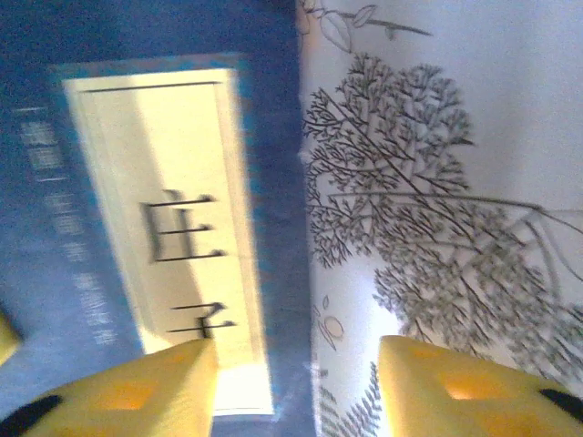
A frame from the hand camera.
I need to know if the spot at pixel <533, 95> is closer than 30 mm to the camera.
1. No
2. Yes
1
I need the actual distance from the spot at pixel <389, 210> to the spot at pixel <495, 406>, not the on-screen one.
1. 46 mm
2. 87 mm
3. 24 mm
1
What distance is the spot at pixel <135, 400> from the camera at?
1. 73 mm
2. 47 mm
1
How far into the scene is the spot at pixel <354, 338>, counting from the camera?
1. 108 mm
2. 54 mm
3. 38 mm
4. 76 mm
1
